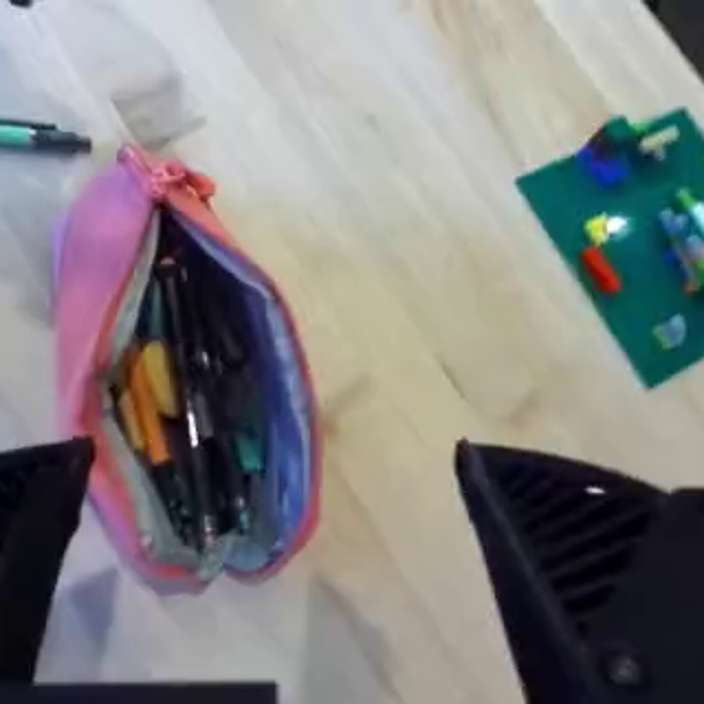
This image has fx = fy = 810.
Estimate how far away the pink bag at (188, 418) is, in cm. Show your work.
Real size ≈ 19.4 cm
Edges: (163, 162), (205, 578)
Size in the image = √((205 - 163)² + (578 - 162)²) = 418 px
Depth = focal length · real size / size in the image = 810 · 19.4 / 418 = 37.6 cm
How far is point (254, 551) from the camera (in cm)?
38.4
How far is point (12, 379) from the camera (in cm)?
42.4
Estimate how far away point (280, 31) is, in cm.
52.3
